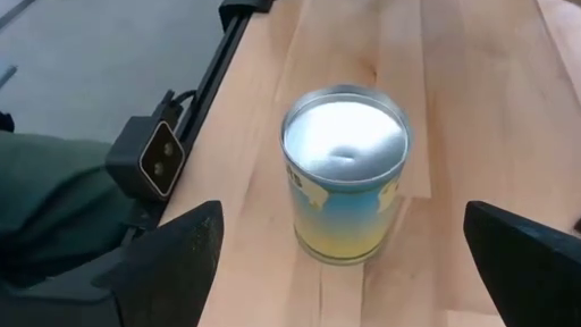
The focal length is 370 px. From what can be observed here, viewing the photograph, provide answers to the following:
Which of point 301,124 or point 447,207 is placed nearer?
point 301,124

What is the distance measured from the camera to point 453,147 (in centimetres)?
29.6

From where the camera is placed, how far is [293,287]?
24.0 centimetres

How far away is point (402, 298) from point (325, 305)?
1.92 inches

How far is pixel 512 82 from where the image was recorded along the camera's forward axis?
1.097 feet

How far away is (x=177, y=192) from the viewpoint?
29.2cm

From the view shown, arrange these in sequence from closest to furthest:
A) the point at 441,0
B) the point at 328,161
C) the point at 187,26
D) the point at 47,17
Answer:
the point at 328,161 < the point at 441,0 < the point at 187,26 < the point at 47,17

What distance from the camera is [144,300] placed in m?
0.068

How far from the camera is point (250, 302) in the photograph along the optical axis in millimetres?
237

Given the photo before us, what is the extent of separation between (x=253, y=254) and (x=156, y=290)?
189mm

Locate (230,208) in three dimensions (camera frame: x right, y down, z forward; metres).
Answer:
(-0.044, 0.033, 0.279)

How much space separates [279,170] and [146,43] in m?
1.761

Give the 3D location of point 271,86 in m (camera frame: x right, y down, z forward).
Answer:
(-0.017, -0.074, 0.356)

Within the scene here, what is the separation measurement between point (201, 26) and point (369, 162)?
188.4cm

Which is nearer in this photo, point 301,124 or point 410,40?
point 301,124

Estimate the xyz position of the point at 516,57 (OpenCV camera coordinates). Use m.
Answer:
(0.231, -0.108, 0.356)

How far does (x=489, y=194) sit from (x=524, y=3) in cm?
28.7

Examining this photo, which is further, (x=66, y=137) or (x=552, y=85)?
(x=66, y=137)

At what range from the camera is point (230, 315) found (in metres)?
0.234

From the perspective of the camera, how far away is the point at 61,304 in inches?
1.95

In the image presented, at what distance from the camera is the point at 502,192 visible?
0.876 ft

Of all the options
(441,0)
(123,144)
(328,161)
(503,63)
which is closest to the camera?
(328,161)

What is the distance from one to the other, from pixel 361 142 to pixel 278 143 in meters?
0.137
